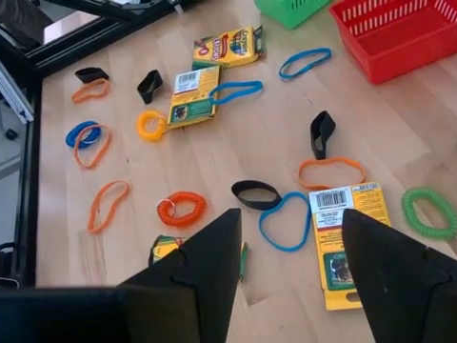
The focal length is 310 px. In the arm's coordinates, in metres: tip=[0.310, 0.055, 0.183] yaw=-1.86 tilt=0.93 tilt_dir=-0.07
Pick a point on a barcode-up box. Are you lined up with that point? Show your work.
Barcode-up box: pixel (360, 196)
Going straight down, the gripper lands at: (340, 298)
Gap right in the picture ~ 0.029 m
Gap up in the picture ~ 0.092 m
Picture right, in the arm's axes = (cos(yaw), sin(yaw)) = (cos(-1.86), sin(-1.86)) = (-0.285, -0.958)
Picture up, in the arm's axes = (-sin(yaw), cos(yaw)) = (0.958, -0.285)
Move = gap right * picture right + gap up * picture up = 0.029 * (-0.285, -0.958) + 0.092 * (0.958, -0.285) = (0.080, -0.054) m
New position = tip + move = (0.310, 0.055) + (0.080, -0.054) = (0.390, 0.001) m
Distance to move = sqrt(0.080**2 + (-0.054)**2) = 0.097 m
Lined up (within 0.02 m)? 0.097 >= 0.02, so no
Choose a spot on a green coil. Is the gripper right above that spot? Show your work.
Green coil: pixel (447, 233)
Going straight down, the gripper lands at: (340, 298)
Gap right in the picture ~ 0.098 m
Gap up in the picture ~ 0.051 m
Picture right, in the arm's axes = (cos(yaw), sin(yaw)) = (cos(-1.86), sin(-1.86)) = (-0.285, -0.958)
Picture up, in the arm's axes = (-sin(yaw), cos(yaw)) = (0.958, -0.285)
Move = gap right * picture right + gap up * picture up = 0.098 * (-0.285, -0.958) + 0.051 * (0.958, -0.285) = (0.021, -0.108) m
New position = tip + move = (0.310, 0.055) + (0.021, -0.108) = (0.331, -0.053) m
Distance to move = sqrt(0.021**2 + (-0.108)**2) = 0.110 m
Lined up (within 0.02 m)? 0.110 >= 0.02, so no
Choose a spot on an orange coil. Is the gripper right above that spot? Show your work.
Orange coil: pixel (180, 196)
Going straight down, the gripper lands at: (340, 298)
Gap right in the picture ~ -0.172 m
Gap up in the picture ~ 0.120 m
Picture right, in the arm's axes = (cos(yaw), sin(yaw)) = (cos(-1.86), sin(-1.86)) = (-0.285, -0.958)
Picture up, in the arm's axes = (-sin(yaw), cos(yaw)) = (0.958, -0.285)
Move = gap right * picture right + gap up * picture up = -0.172 * (-0.285, -0.958) + 0.120 * (0.958, -0.285) = (0.164, 0.131) m
New position = tip + move = (0.310, 0.055) + (0.164, 0.131) = (0.474, 0.186) m
Distance to move = sqrt(0.164**2 + 0.131**2) = 0.210 m
Lined up (within 0.02 m)? 0.210 >= 0.02, so no
